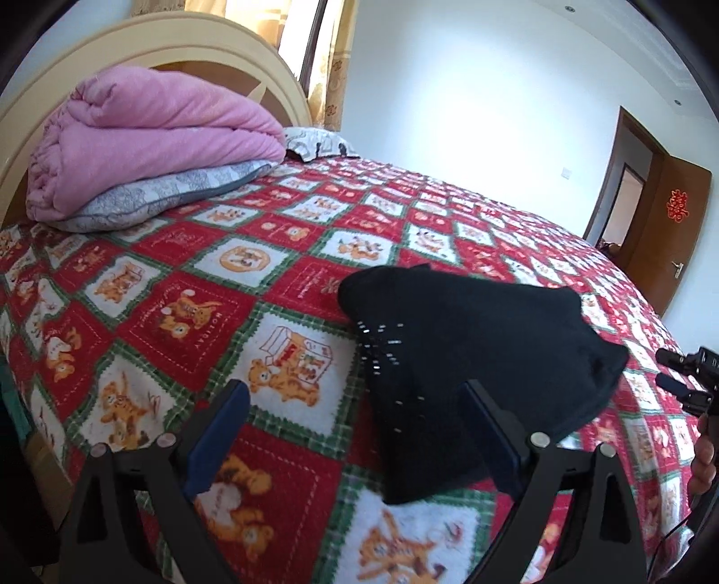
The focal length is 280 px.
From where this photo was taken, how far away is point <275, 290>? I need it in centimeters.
Around 22.8 centimeters.

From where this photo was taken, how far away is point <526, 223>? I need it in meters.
Around 0.901 meters.

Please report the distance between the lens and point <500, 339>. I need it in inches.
Around 6.8 inches.

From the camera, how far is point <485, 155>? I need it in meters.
Around 1.828 meters.

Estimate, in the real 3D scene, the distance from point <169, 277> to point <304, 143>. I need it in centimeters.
Around 78.5 centimeters.

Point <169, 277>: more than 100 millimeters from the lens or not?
Yes.

